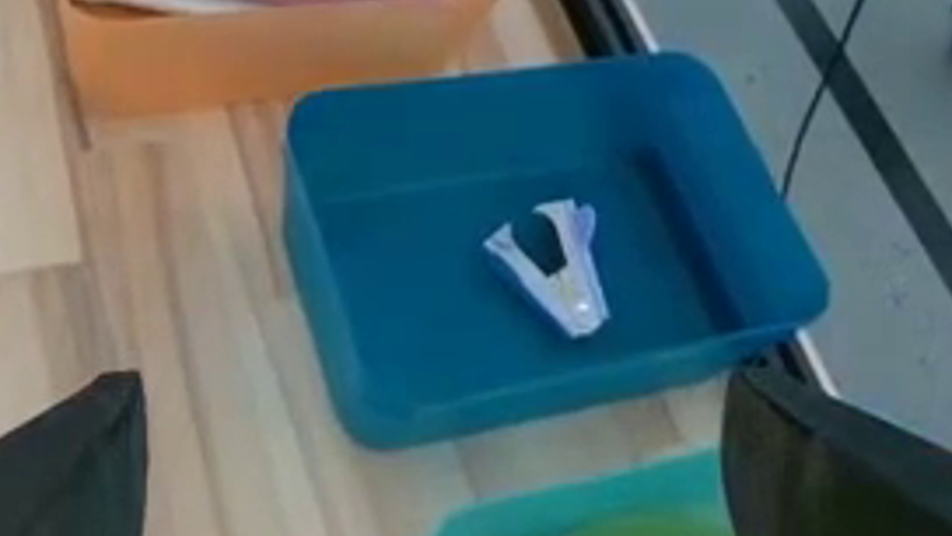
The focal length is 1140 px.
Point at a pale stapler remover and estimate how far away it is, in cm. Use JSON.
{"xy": [572, 271], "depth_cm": 46.3}
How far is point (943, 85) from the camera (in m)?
1.83
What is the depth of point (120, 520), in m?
0.09
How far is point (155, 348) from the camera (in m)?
0.43
